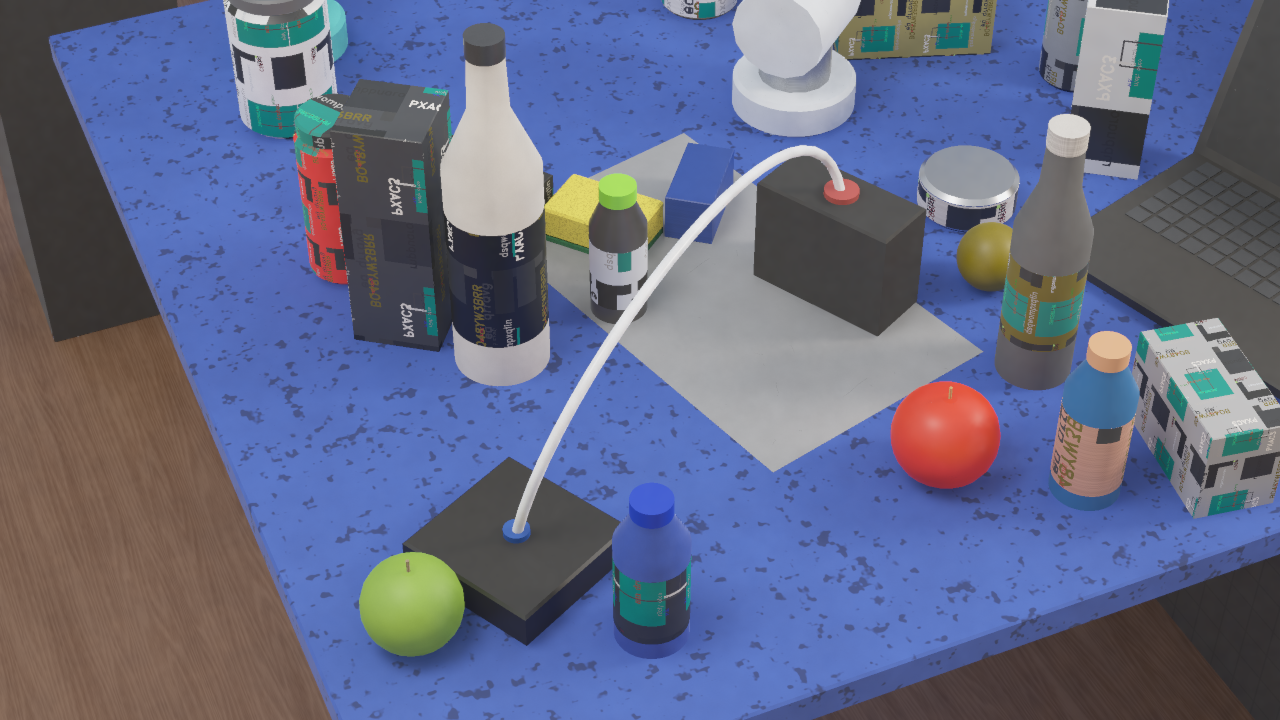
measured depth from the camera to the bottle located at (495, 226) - 162 cm
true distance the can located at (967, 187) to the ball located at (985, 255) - 11 cm
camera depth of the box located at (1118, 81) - 186 cm
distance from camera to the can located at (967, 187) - 186 cm
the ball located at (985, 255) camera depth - 177 cm
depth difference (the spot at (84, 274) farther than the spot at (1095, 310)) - 122 cm
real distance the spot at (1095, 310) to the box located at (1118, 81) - 21 cm
